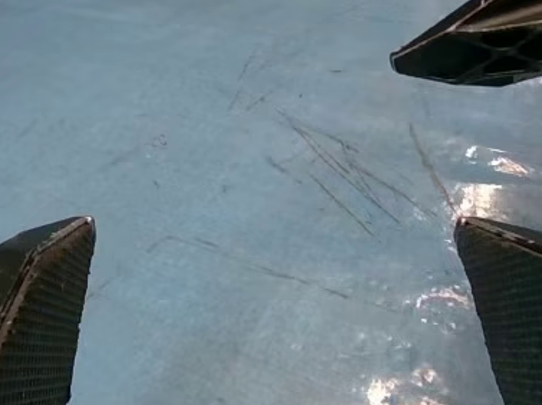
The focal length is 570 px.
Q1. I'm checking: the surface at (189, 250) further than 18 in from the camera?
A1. No.

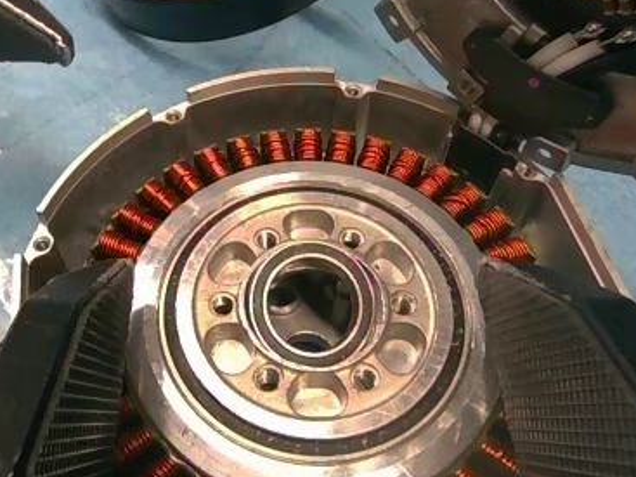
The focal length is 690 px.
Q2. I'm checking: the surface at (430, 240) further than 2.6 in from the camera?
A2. Yes.

